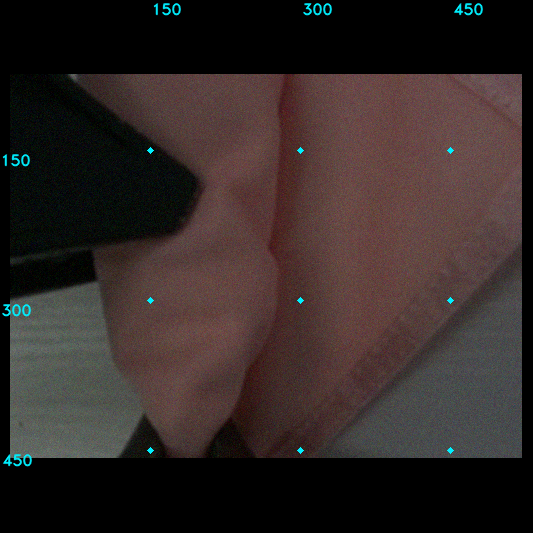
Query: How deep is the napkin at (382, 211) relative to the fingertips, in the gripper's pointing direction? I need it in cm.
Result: 1.9
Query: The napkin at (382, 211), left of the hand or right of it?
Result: right
